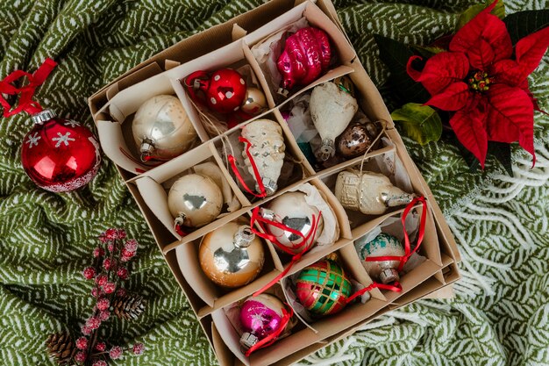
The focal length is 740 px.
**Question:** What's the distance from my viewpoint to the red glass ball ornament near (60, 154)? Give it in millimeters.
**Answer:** 674

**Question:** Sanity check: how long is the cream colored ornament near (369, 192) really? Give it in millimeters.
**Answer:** 70

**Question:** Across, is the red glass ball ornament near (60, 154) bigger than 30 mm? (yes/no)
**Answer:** yes

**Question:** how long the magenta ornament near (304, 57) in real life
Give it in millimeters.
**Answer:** 63

